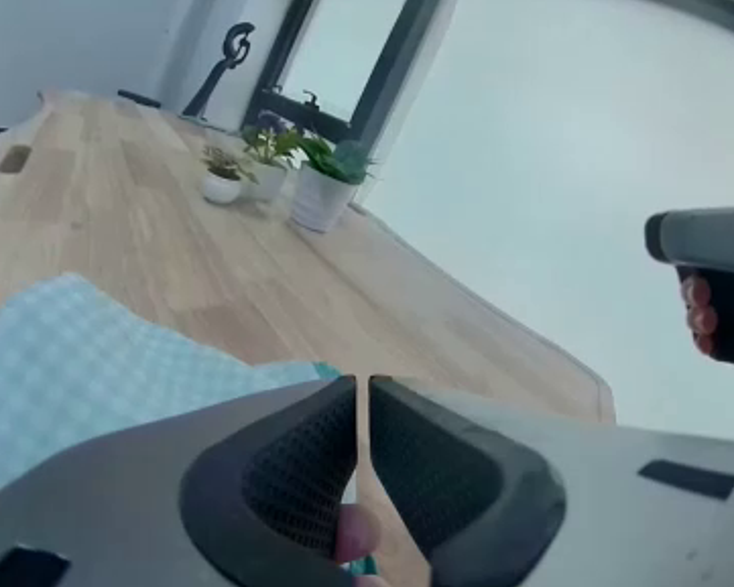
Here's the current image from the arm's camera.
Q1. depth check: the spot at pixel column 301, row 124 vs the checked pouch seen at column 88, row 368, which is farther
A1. The spot at pixel column 301, row 124 is the farther one.

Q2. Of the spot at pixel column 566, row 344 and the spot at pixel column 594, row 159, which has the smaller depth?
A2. The spot at pixel column 594, row 159, I think.

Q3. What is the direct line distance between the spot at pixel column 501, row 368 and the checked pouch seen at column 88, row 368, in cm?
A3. Looks like 41.4 cm.

